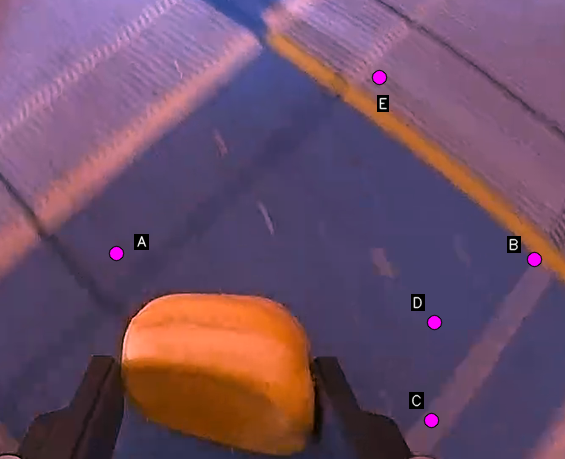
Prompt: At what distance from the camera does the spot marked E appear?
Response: 7.2 in

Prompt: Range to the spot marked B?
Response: 6.3 in

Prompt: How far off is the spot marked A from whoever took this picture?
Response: 6.0 in

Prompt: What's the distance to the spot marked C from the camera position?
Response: 5.5 in

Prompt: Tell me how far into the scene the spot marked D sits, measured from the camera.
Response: 5.9 in

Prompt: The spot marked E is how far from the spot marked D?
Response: 3.5 in

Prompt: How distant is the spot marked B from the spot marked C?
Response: 2.5 in

